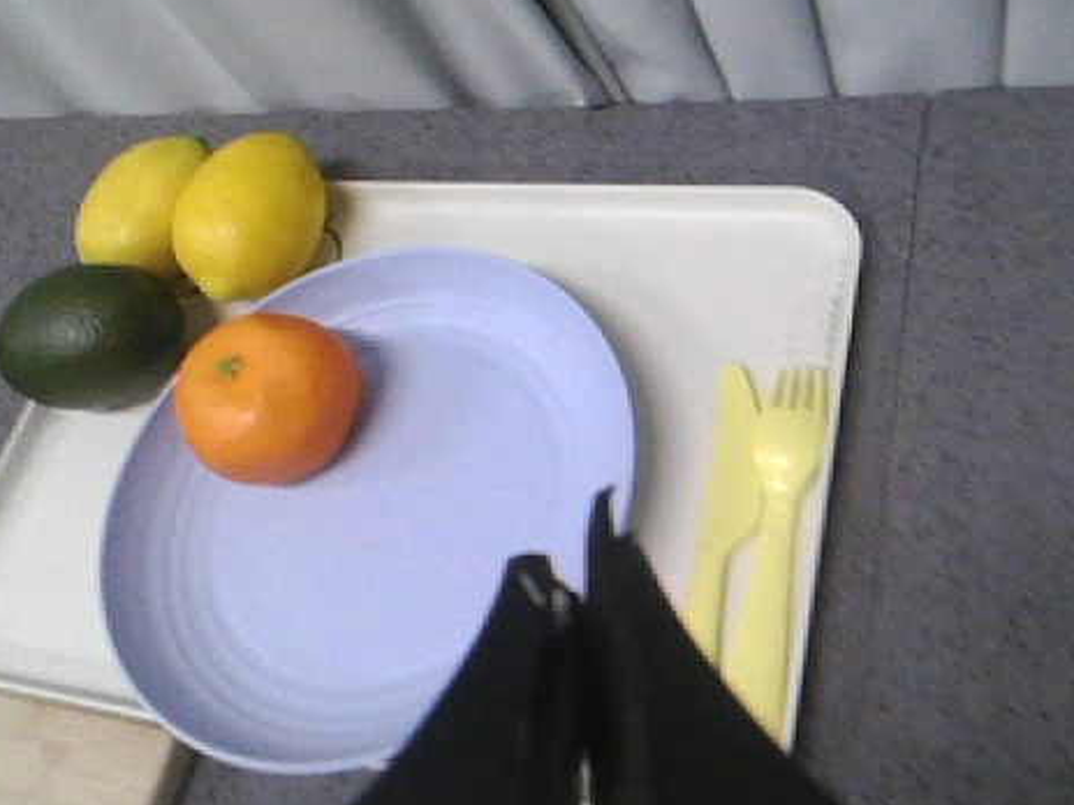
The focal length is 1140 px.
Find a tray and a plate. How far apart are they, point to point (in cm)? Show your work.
Tray: pixel (700, 281), depth ≈ 49.2 cm
Plate: pixel (290, 623), depth ≈ 46.1 cm
Gap in the image plane ≈ 21.9 cm
Depth gap = 49.2 - 46.1 = 3.1 cm
Straight-line distance = √(gap in the image plane² + depth gap²) = √(21.9² + 3.1²) = 22.1 cm
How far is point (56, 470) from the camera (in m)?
0.54
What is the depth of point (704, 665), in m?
0.09
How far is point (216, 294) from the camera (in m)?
0.53
